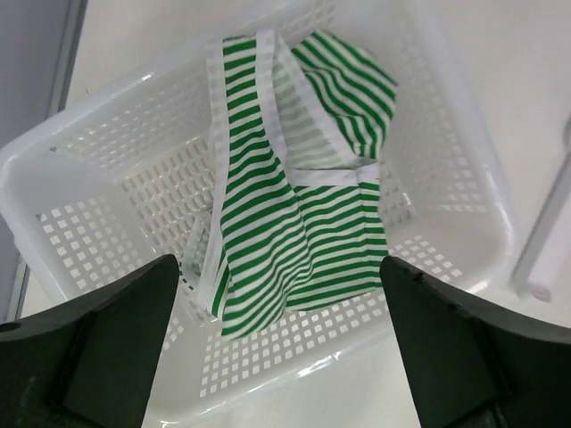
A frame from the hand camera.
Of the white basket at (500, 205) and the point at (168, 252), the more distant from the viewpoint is the point at (168, 252).
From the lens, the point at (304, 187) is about 0.280 metres away.
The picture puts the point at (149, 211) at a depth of 0.363 metres.
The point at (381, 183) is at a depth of 0.358 metres.
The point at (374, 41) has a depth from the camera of 0.281 metres.
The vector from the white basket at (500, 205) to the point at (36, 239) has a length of 0.357 metres.
